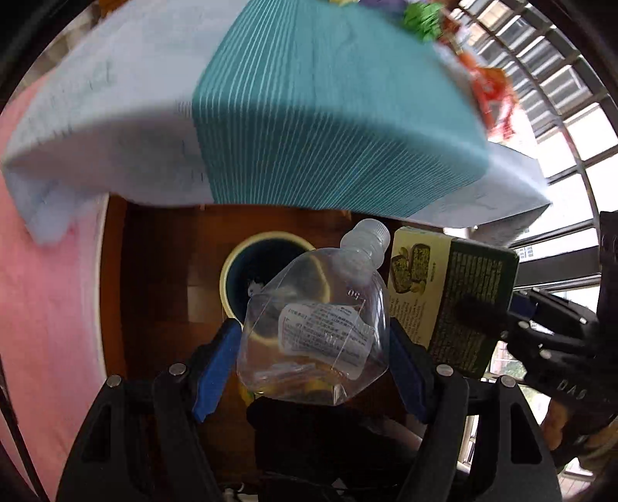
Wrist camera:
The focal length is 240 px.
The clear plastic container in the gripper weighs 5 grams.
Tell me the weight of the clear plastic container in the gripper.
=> The clear plastic container weighs 5 grams.
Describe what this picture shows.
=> A black gripper with blue pads holds a clear plastic bottle above a dark bin on a brown floor, beside a cloth-covered surface and a barred window.
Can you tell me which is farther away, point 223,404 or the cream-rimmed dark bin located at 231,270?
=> point 223,404
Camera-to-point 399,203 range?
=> approx. 23.5 centimeters
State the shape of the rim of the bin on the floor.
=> Round, like a ring.
